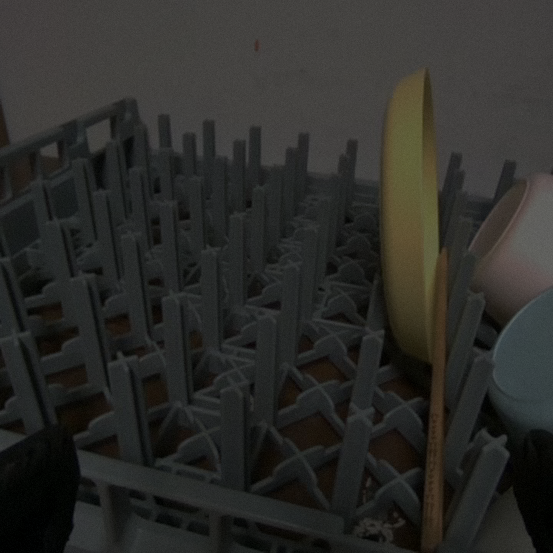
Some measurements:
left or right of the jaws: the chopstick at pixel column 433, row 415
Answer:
right
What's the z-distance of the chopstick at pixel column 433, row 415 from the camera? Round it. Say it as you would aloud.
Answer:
twenty-six centimetres
